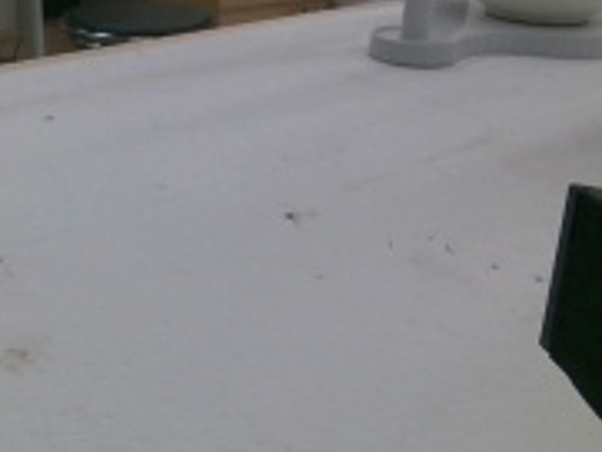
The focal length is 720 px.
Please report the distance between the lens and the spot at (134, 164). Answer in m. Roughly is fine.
0.33 metres
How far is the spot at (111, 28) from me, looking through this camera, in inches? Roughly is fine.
41 inches
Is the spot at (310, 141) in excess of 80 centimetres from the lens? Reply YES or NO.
NO
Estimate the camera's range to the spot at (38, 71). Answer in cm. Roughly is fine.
45 centimetres
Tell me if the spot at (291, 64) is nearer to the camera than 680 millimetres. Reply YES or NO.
YES
